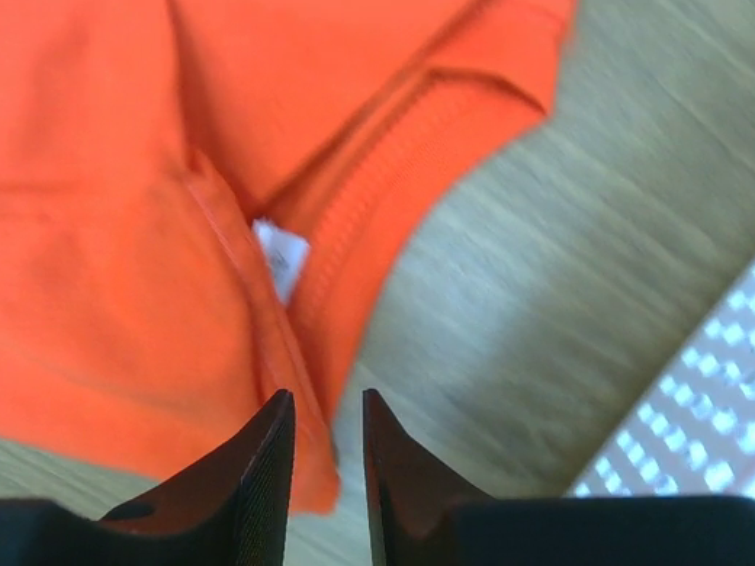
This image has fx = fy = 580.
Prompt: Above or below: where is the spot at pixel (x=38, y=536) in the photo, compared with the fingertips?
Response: Below.

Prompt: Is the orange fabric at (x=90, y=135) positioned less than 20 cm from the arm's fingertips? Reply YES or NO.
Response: YES.

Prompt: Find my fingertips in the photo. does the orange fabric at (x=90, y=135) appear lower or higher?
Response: Higher.

